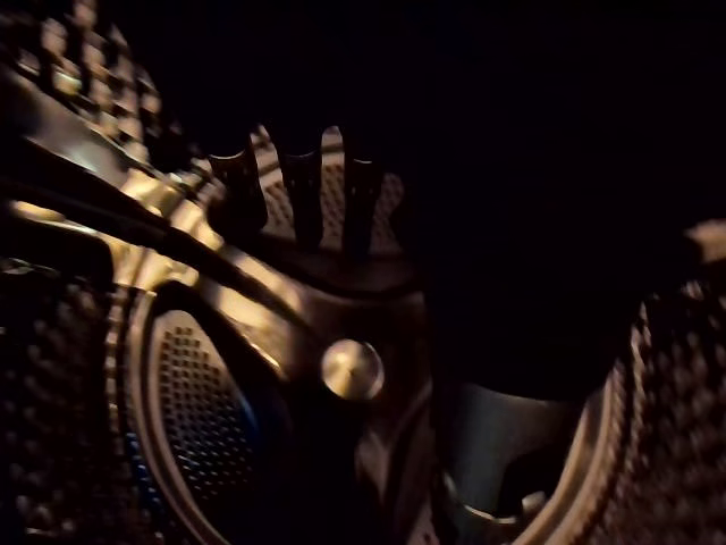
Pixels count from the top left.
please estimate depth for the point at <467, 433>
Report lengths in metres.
About 0.099 m from the camera.
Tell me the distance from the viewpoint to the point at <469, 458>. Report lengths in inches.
Approximately 4.1 in.
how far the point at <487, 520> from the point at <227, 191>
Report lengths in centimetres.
About 17.6 cm apart.
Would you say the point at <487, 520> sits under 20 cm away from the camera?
Yes.
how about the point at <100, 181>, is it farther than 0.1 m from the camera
Yes.
